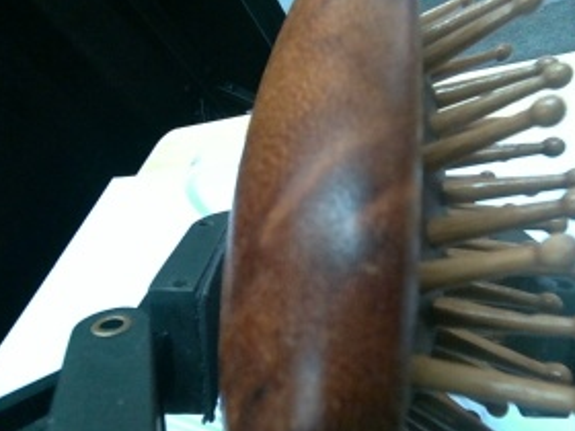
Query: Tell me how far into the scene the spot at x=25, y=273 sits, measured from the camera.
Result: 115 cm
Query: Compute the norm of the vector from the spot at x=89, y=183 to the spot at x=35, y=150.
Result: 16 cm
Query: Estimate the camera's range to the spot at x=35, y=150.
Result: 115 cm
Query: Camera-to-spot at x=99, y=103 range?
Result: 127 cm
Query: At what distance from the camera does the spot at x=161, y=247 appear?
Result: 40 cm
